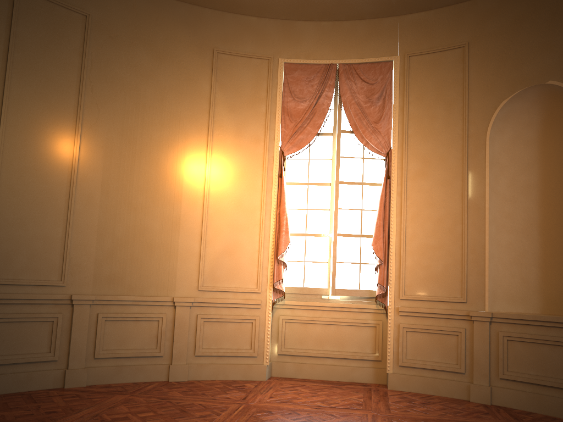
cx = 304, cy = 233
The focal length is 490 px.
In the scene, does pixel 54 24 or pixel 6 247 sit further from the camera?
pixel 54 24

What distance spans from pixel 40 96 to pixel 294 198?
2.86 m

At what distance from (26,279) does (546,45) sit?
5461 mm

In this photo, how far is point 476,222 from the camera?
199 inches

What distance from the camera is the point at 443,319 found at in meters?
5.11

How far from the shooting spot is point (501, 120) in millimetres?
5126

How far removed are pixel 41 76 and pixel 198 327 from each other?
9.74ft

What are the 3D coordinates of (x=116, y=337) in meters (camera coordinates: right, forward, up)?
(-1.93, 5.02, -1.07)

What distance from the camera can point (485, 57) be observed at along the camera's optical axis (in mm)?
5188

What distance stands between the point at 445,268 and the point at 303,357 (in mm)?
1929

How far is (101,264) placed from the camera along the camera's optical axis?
16.4ft

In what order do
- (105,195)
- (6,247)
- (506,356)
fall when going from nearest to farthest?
(6,247)
(506,356)
(105,195)

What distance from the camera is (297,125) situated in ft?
18.7

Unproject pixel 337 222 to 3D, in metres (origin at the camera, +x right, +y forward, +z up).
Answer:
(0.39, 5.69, 0.12)

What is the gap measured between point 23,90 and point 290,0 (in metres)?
2.94

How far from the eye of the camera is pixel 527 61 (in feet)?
16.1

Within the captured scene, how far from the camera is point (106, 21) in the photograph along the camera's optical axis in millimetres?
5163

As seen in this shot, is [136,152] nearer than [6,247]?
No

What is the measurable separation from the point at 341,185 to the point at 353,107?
0.91 meters

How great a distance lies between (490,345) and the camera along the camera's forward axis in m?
4.83

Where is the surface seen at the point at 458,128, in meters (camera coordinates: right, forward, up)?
(1.67, 5.26, 1.14)

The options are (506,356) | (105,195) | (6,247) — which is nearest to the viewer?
(6,247)

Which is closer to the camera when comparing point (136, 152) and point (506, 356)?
point (506, 356)
